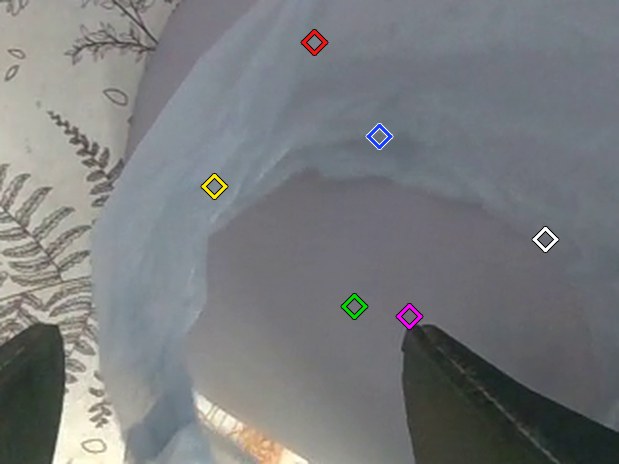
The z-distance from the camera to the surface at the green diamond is 7.1 inches.
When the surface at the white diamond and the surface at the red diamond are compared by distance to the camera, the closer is the surface at the white diamond.
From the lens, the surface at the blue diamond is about 7.0 inches away.
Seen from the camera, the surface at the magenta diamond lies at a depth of 6.8 inches.
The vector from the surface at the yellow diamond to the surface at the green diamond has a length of 1.7 inches.
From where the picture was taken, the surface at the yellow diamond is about 7.4 inches away.
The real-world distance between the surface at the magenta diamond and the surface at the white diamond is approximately 1.2 inches.
